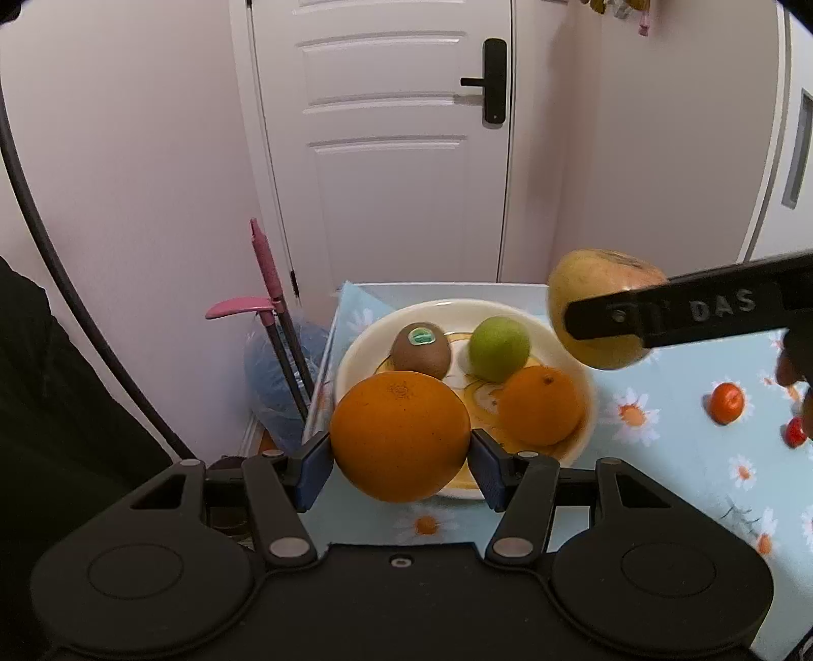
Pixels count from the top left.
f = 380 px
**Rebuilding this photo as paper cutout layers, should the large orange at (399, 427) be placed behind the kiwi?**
no

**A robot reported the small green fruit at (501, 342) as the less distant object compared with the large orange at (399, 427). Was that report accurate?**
no

